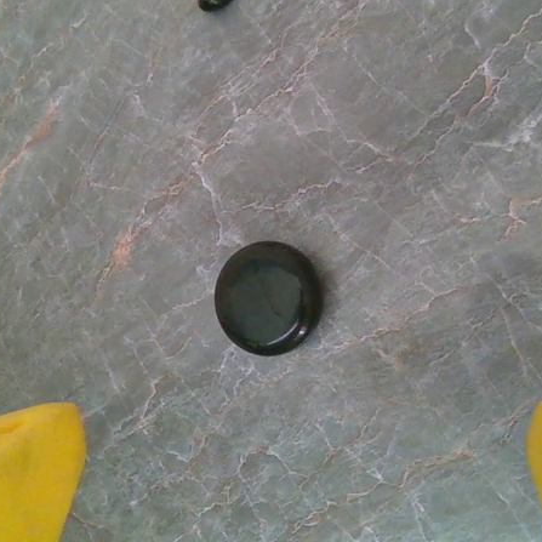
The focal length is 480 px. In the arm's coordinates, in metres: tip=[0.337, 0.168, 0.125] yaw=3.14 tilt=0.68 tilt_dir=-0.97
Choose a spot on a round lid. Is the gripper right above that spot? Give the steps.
Round lid: at (267, 290)
Spot straight below the gripper: (415, 355)
Offset right in the picture ~ -0.057 m
Offset up in the picture ~ 0.027 m
Picture right, in the arm's axes = (cos(yaw), sin(yaw)) = (cos(3.14), sin(3.14)) = (-1.000, 0.002)
Picture up, in the arm's axes = (-sin(yaw), cos(yaw)) = (-0.002, -1.000)
Move = offset right * picture right + offset up * picture up = -0.057 * (-1.000, 0.002) + 0.027 * (-0.002, -1.000) = (0.057, -0.027) m
Goal = tip + move = (0.337, 0.168) + (0.057, -0.027) = (0.394, 0.141) m
Length of the move = sqrt(0.057**2 + (-0.027)**2) = 0.063 m
Lined up (within 0.02 m)? 0.063 >= 0.02, so no
